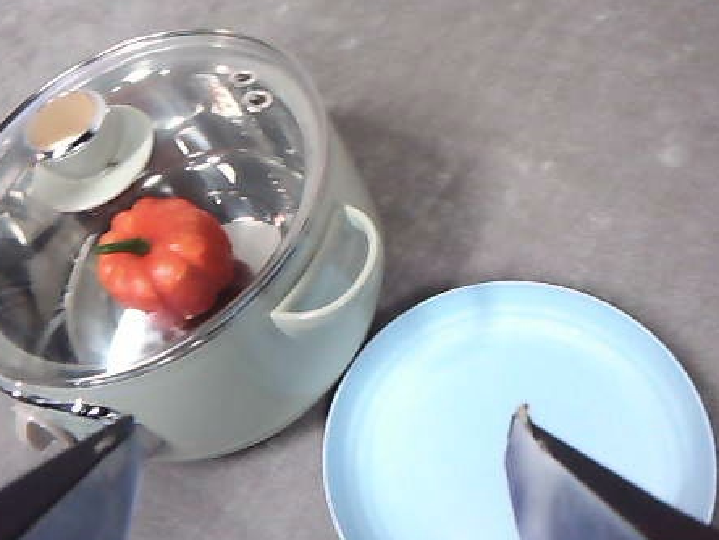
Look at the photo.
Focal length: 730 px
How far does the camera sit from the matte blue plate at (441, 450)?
41.8 centimetres.
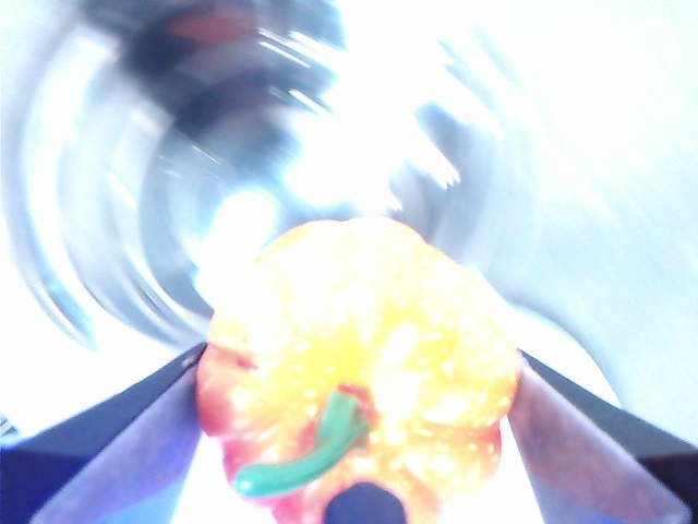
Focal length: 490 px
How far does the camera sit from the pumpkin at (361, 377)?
9.2 centimetres.
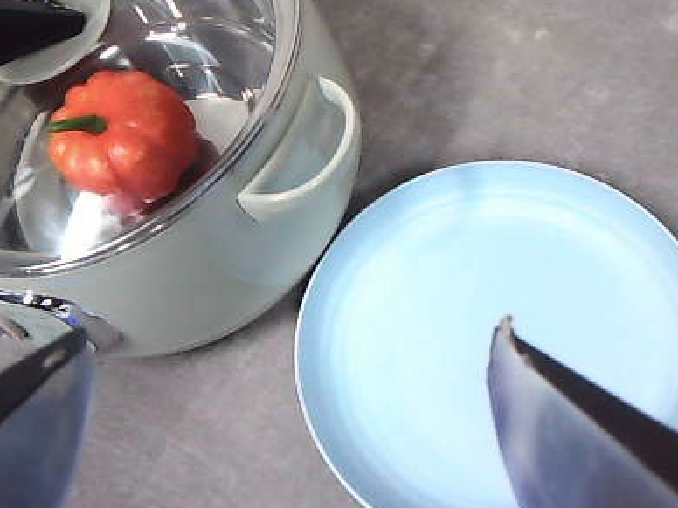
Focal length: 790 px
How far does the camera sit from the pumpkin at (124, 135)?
39.9 centimetres.
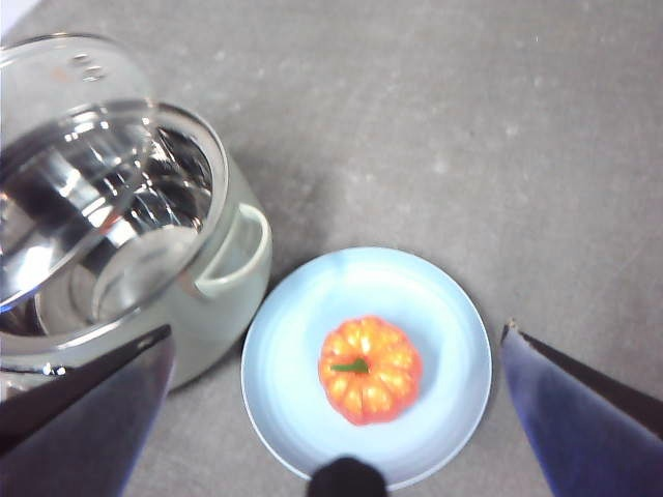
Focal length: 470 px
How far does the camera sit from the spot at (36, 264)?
39.5 centimetres.
